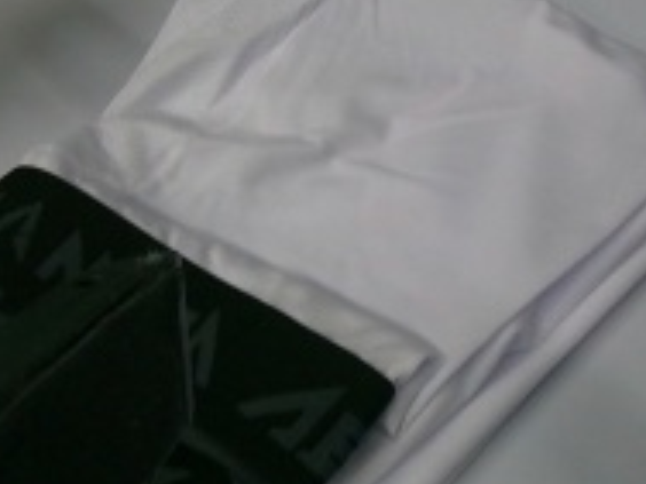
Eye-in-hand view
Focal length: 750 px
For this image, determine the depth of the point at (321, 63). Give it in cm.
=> ~28.3 cm
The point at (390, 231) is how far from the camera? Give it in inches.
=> ~9.1 in
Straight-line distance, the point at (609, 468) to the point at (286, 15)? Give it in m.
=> ~0.199 m
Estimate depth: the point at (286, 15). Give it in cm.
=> ~28.5 cm
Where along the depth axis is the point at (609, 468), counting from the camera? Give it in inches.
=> ~6.4 in
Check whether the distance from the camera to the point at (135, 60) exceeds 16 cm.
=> yes
